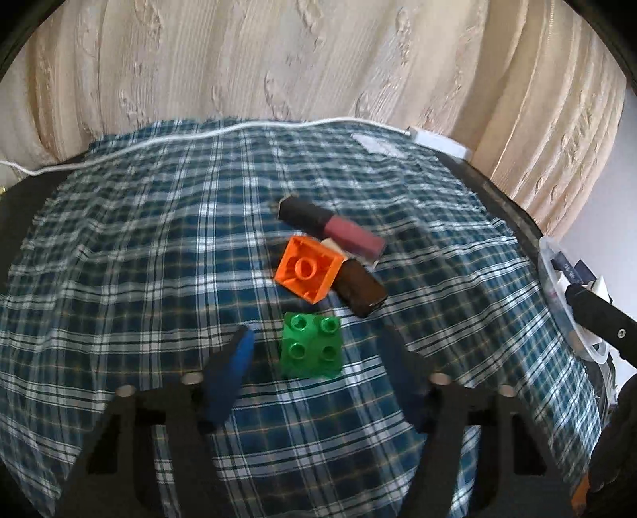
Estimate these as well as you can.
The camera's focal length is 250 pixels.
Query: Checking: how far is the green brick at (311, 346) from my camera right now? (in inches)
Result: The estimated depth of the green brick at (311, 346) from the camera is 4.6 inches.
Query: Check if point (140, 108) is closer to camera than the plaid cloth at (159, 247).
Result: No
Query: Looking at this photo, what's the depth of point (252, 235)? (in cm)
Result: The distance between the lens and point (252, 235) is 18.6 centimeters.
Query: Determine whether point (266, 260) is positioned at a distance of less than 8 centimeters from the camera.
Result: No
